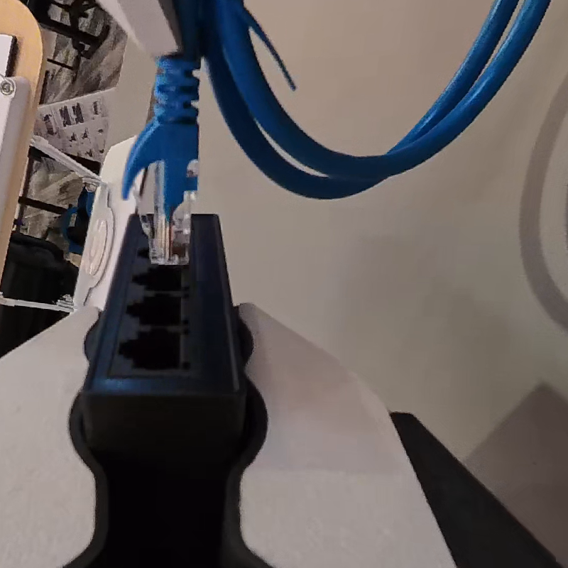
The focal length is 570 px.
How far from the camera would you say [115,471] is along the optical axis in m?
0.082

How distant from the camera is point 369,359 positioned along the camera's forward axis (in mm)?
229

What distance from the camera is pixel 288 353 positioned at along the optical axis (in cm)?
11.0

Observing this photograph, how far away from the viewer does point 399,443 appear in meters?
0.090

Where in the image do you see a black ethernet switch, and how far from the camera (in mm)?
(166, 310), 108 mm

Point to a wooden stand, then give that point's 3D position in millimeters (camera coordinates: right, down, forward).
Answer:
[11,166], at (-225, -92, 445)
